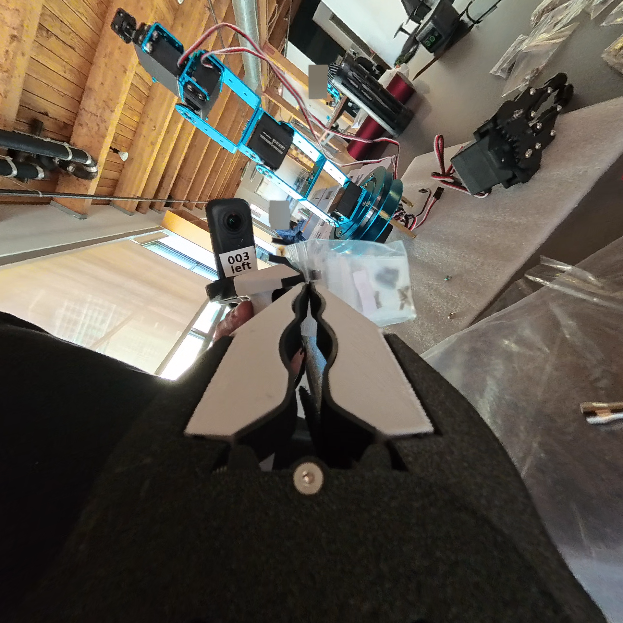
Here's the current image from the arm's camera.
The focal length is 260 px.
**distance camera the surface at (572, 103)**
About 21.3 cm

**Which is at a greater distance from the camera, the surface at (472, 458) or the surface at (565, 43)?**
The surface at (565, 43)

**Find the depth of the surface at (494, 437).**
About 6.2 cm

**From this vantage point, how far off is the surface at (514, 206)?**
About 21.3 cm

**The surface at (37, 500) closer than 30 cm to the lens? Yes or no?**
Yes

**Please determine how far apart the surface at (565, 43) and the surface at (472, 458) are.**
About 41.0 cm

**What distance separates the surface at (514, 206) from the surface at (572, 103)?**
About 9.6 cm

